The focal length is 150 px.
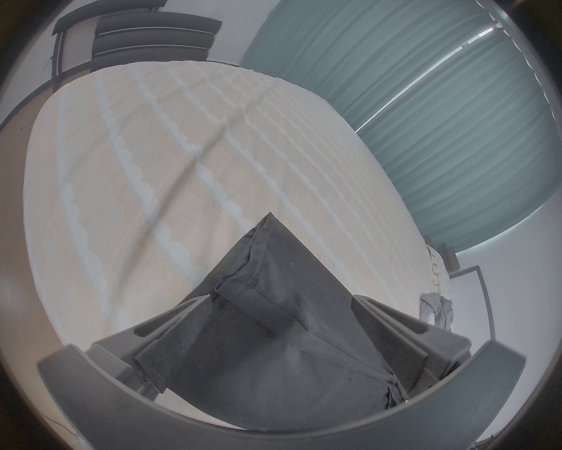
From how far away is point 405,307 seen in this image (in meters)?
0.338

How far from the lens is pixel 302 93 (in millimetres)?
635

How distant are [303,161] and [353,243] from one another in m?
0.195

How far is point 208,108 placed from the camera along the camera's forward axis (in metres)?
0.220

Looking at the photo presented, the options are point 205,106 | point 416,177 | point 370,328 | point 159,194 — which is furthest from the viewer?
point 416,177

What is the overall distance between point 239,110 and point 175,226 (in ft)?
0.824

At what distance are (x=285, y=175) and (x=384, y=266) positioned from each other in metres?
0.332

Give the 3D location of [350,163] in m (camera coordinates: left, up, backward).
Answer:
(-0.249, 0.215, -0.485)

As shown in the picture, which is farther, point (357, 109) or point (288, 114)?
point (357, 109)

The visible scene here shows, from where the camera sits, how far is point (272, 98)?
15.12 inches

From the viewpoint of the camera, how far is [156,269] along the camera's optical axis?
0.350 feet

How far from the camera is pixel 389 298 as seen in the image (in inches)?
11.55

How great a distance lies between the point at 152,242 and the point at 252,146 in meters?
0.203

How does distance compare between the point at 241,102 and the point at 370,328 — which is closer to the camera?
the point at 370,328

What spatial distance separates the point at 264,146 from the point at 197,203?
166mm

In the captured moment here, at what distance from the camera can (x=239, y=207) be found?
0.583 ft

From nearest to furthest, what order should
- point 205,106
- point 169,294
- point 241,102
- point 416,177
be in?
1. point 169,294
2. point 205,106
3. point 241,102
4. point 416,177

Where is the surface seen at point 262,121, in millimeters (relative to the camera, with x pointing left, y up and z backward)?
(36, 222, -289)

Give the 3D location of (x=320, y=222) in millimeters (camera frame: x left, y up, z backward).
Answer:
(-68, 4, -252)

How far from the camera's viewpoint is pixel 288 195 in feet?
0.768

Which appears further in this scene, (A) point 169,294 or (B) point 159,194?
(B) point 159,194

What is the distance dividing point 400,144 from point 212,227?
1.577 m

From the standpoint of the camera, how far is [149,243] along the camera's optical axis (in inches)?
4.35
